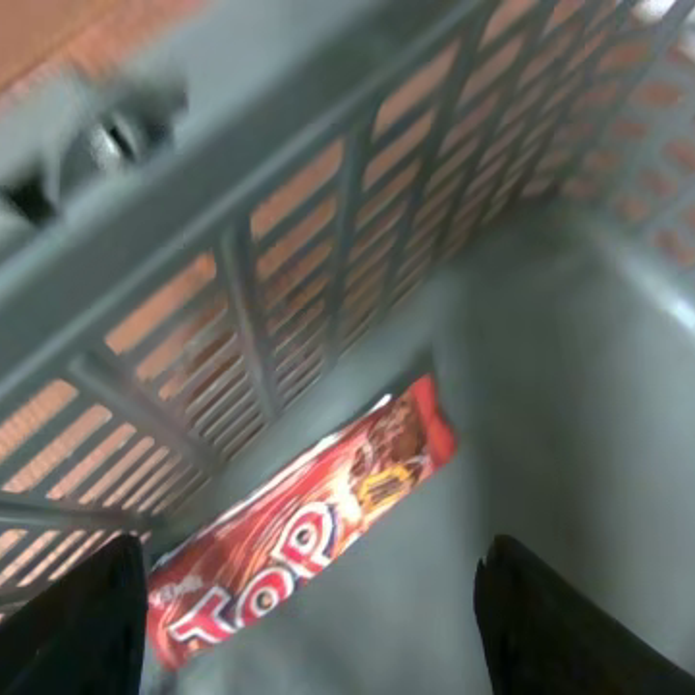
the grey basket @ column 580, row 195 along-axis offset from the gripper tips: 27.6 centimeters
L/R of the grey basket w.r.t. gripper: right
